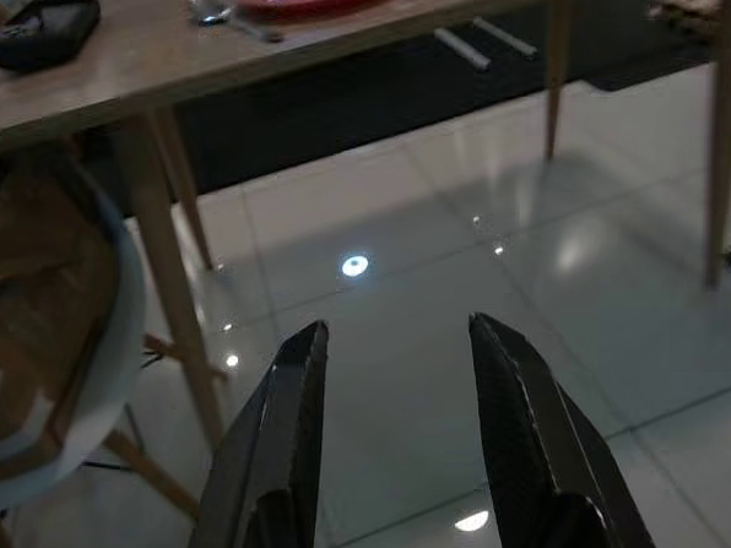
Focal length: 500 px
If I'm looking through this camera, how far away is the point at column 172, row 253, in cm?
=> 61.7 cm
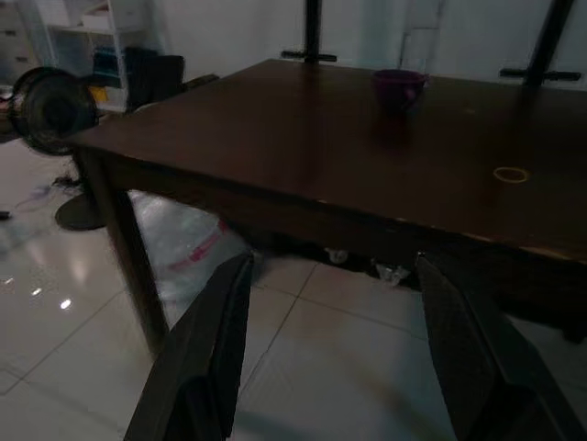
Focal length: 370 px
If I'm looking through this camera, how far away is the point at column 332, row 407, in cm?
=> 92.9 cm
